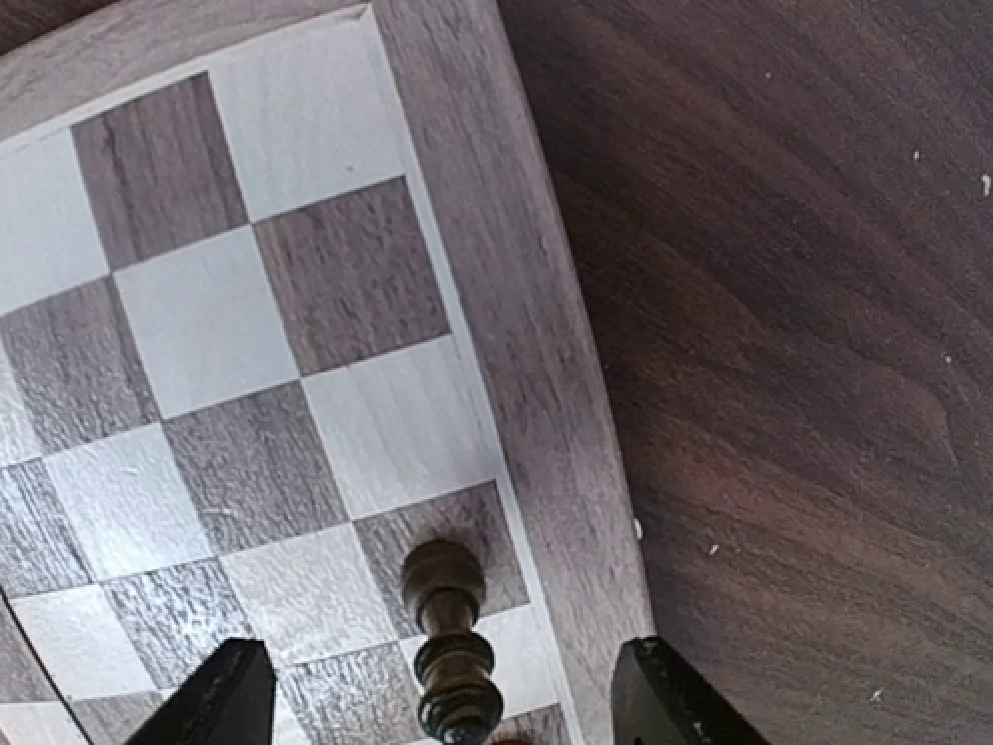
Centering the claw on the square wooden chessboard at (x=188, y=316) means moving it 0.048 m to the left and 0.038 m up.
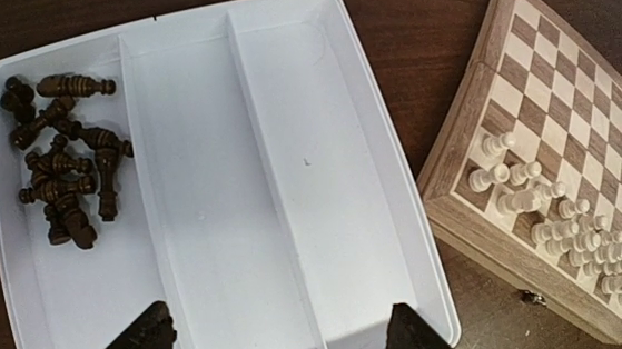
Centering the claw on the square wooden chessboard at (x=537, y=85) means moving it 0.234 m to the right and 0.006 m up.
